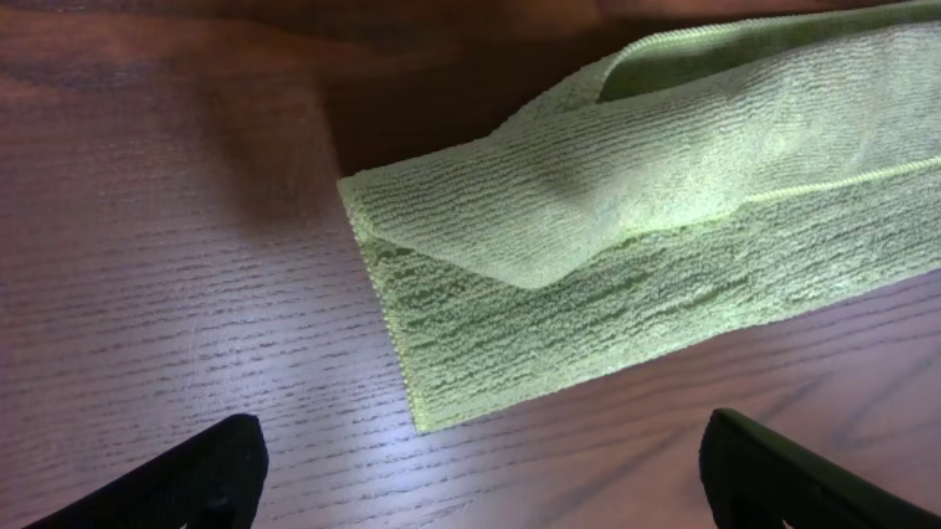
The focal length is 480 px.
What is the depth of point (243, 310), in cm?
15.8
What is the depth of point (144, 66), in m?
0.133
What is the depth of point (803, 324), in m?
0.234
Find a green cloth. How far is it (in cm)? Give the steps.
Position in the image: (697, 197)
Endpoints: (625, 49), (716, 333)
Apparent span = √((716 - 625)² + (333 - 49)²) = 298 px
Real span ≈ 11.8 cm
Distance from the camera = focal length × real span / apparent span = 480 × 11.8 / 298 = 19.0 cm
